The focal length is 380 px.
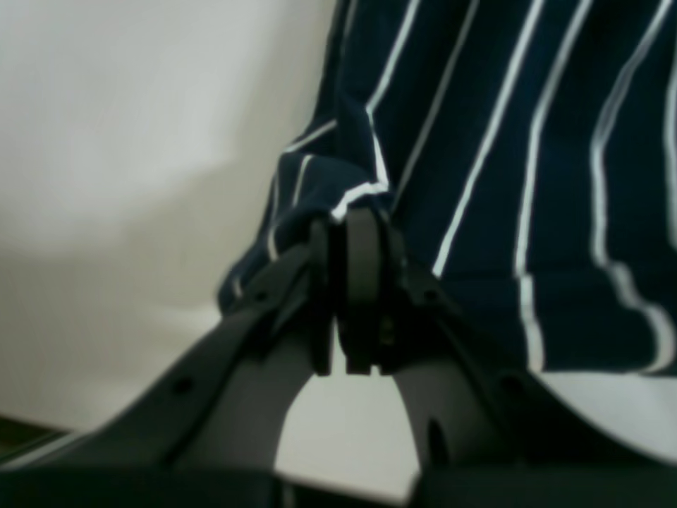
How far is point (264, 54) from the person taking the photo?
0.22m

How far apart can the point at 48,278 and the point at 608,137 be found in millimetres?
322

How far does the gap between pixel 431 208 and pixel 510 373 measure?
116 mm

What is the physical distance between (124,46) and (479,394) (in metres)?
0.29

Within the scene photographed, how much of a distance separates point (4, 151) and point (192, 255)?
17.3 centimetres

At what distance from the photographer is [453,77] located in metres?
0.17

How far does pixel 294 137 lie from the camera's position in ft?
0.68

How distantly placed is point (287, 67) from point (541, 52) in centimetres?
12.7

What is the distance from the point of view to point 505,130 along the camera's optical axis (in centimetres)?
16.5

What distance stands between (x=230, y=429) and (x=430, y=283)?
52 millimetres

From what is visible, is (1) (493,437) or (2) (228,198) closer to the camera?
(1) (493,437)

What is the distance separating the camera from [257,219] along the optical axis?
0.21 metres

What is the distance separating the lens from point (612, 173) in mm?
161

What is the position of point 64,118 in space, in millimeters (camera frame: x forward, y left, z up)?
(258, 180, 89)

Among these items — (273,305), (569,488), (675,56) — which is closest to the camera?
(569,488)

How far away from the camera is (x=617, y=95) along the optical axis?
0.16 m

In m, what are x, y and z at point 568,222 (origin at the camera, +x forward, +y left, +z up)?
(0.163, -0.100, 0.014)

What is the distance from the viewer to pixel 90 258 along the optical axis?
0.793ft

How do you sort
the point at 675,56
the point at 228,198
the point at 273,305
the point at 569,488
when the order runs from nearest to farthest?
the point at 569,488
the point at 273,305
the point at 675,56
the point at 228,198

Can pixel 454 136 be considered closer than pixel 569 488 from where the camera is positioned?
No

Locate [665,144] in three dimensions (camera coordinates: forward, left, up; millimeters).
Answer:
(156, -139, 47)

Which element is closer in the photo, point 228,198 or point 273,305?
point 273,305

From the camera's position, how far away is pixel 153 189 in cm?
23.1
